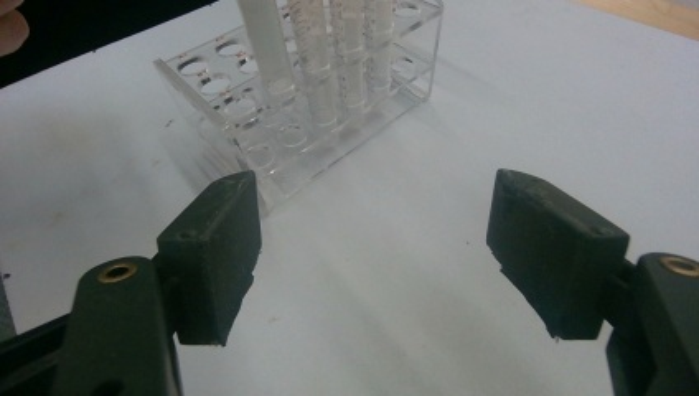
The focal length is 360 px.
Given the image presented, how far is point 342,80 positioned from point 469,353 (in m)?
0.16

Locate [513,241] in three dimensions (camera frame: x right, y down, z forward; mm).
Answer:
(41, 11, 88)

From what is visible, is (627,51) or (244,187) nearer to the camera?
(244,187)

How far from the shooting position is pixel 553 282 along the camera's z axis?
0.08 meters

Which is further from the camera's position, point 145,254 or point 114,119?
point 114,119

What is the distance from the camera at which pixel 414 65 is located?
0.804ft

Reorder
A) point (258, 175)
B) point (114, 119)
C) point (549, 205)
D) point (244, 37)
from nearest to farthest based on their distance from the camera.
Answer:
1. point (549, 205)
2. point (258, 175)
3. point (244, 37)
4. point (114, 119)

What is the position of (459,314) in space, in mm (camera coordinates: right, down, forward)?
(55, 58, 177)

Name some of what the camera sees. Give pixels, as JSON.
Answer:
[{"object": "clear rack", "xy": [246, 106]}]

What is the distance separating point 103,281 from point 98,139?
0.844ft

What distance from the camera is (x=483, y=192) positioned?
0.22 metres

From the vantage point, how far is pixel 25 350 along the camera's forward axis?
0.06 metres

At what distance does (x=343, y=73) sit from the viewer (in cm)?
19.9

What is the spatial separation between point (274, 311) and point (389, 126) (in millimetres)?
148

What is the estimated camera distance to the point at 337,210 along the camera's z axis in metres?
0.22

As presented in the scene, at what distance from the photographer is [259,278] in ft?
0.64

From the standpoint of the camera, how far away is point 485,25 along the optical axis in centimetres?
32.9

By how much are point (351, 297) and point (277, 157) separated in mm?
86
